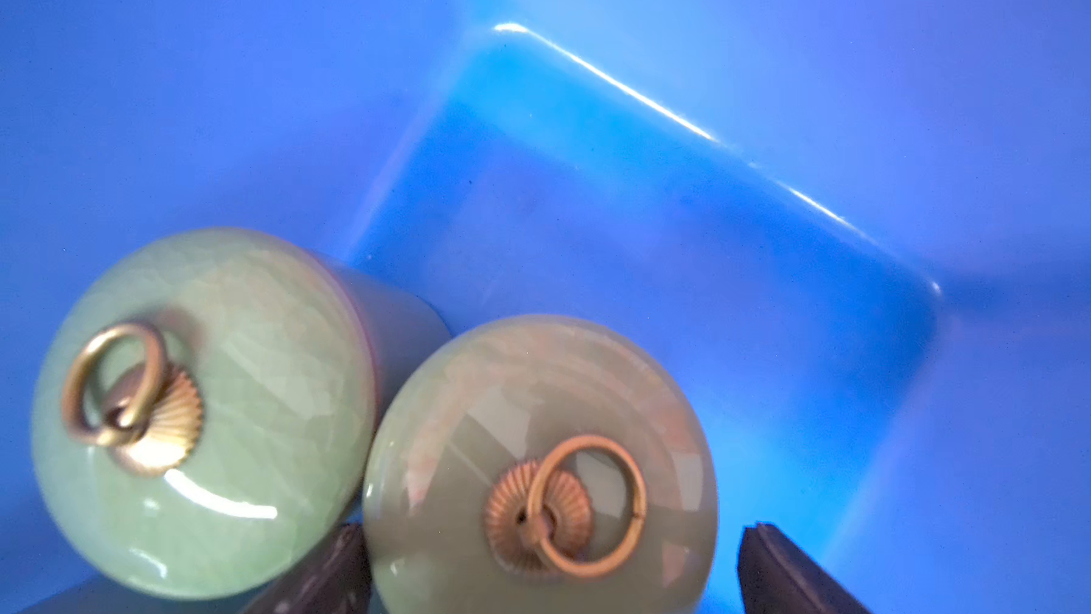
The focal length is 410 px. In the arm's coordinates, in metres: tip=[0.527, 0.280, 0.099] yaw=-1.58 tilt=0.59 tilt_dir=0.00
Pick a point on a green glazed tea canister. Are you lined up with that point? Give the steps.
Green glazed tea canister: at (233, 358)
Spot straight below the gripper: (567, 548)
Offset right in the image ≈ -0.074 m
Offset up in the image ≈ 0.040 m
Image right, in the arm's axes = (cos(yaw), sin(yaw)) = (cos(-1.58), sin(-1.58)) = (-0.009, -1.000)
Image up, in the arm's axes = (-sin(yaw), cos(yaw)) = (1.000, -0.009)
Move = offset right × image right + offset up × image up = -0.074 × (-0.009, -1.000) + 0.040 × (1.000, -0.009) = (0.041, 0.074) m
Target = tip + move = (0.527, 0.280) + (0.041, 0.074) = (0.568, 0.354) m
Distance to move = √(0.041² + 0.074²) = 0.085 m
Lined up (within 0.02 m)? 0.085 ≥ 0.02, so no
